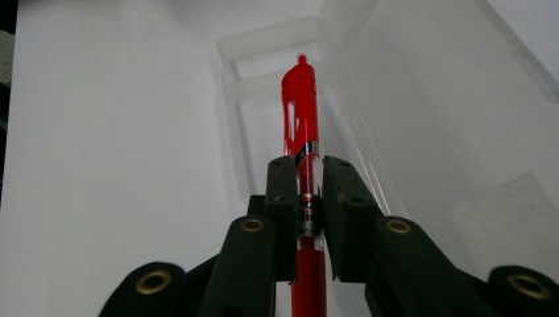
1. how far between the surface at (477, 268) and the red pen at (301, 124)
0.109 metres or so.
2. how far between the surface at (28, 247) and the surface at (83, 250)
0.036 metres or so.
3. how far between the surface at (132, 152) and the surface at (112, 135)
0.023 metres or so.
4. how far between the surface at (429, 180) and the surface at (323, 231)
0.095 metres or so.
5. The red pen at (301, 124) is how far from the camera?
0.119 metres.
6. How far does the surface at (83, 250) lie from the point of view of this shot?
Maybe 0.163 metres.
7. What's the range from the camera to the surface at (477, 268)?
0.135 metres from the camera.
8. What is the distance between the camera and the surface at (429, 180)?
It's roughly 0.157 metres from the lens.
